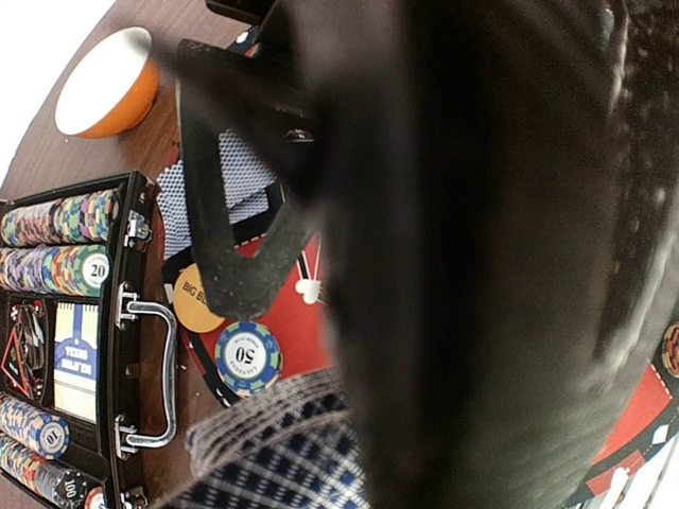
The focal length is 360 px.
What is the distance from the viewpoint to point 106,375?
0.20m

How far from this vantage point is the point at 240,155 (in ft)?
0.78

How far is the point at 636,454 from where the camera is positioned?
6.38 inches

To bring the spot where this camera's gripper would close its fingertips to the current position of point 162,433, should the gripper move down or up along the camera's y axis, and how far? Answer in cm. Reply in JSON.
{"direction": "down", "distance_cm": 7.1}

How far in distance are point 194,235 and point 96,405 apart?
20.2 centimetres

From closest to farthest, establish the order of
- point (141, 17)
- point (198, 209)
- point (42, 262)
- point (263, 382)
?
point (198, 209) → point (263, 382) → point (42, 262) → point (141, 17)

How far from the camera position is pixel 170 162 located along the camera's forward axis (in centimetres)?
26.0

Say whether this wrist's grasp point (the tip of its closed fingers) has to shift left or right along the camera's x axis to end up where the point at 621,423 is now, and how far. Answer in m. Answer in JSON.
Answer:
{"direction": "right", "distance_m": 0.175}

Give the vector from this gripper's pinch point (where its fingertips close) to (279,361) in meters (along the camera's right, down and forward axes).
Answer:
(-0.041, 0.002, 0.102)

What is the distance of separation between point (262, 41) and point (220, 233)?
2.32 inches

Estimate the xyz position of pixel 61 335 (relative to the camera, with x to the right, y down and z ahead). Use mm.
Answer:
(-235, 58, 221)

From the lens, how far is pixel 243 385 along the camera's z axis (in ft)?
0.62

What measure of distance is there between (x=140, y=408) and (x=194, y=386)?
0.191 ft

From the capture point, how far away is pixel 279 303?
0.22 m

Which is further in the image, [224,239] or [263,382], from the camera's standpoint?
[263,382]

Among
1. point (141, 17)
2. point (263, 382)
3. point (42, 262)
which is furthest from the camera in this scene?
point (141, 17)

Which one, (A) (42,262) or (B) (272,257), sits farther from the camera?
(A) (42,262)

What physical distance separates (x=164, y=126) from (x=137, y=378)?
0.21m

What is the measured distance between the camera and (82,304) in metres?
0.22

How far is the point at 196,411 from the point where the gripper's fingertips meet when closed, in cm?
17.0

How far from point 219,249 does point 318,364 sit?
14.1 centimetres

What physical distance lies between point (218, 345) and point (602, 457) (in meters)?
0.25

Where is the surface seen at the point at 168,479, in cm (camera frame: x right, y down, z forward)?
(-13.6, 16.1, 21.0)

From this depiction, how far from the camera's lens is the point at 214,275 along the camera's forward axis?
0.08 m

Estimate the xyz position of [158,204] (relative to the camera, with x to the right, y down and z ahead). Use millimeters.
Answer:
(-147, -47, 246)

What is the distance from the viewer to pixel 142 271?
241 mm
